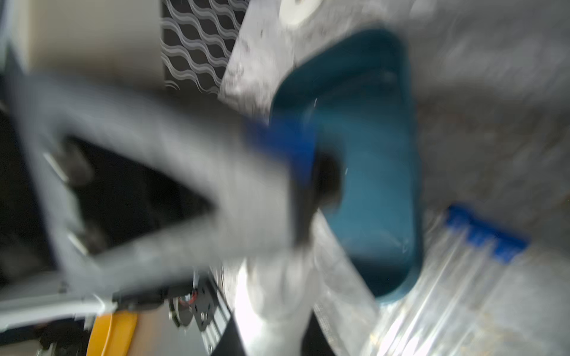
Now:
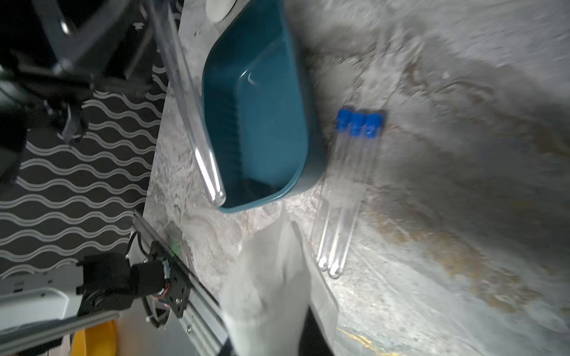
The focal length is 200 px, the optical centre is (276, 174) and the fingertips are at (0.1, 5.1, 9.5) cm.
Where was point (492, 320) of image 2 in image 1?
out of view
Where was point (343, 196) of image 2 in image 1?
[437, 309]
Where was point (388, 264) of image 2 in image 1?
out of view
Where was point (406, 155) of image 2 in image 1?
[552, 306]
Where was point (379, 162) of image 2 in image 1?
[506, 295]
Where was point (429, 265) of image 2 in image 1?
out of view
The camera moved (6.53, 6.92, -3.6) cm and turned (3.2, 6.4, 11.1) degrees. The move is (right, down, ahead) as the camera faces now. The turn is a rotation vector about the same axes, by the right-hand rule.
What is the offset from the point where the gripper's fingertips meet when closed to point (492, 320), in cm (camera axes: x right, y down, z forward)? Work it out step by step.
Match in image 1: out of view, so can't triangulate
Depth ≈ 13.8 cm
Right of the camera ≈ 15.0 cm
Down from the camera ≈ 9.4 cm
From the fingertips = (right, down, depth) − fingertips = (15.0, 9.4, 13.8) − (0.1, 5.1, 9.5) = (14.9, 4.3, 4.3) cm
If I closed now, would that point be between the fingertips? no
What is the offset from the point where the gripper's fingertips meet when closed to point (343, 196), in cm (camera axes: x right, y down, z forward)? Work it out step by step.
Match in image 1: (437, 309)
Lens distortion: small
Without the rotation = (437, 309) rotated by (-3.2, -6.4, -11.1) degrees = (430, 283)
Parallax in x = 430 − 343 = 87 px
Pixels from centre = 430 − 276 = 154 px
Depth = (focal length × move right − pixels from centre × move ahead) ÷ parallax = (200 × 6.53 − 154 × (-3.6)) ÷ 87 = (1306 − (-554.4)) ÷ 87 = 1860.4 ÷ 87 = 21.4 cm
Right of the camera ≈ 7.2 cm
Down from the camera ≈ 2.2 cm
From the fingertips = (right, down, depth) − fingertips = (7.2, 2.2, 21.4) − (0.1, 5.1, 9.5) = (7.1, -2.9, 11.9) cm
If I closed now, would that point be between the fingertips? no
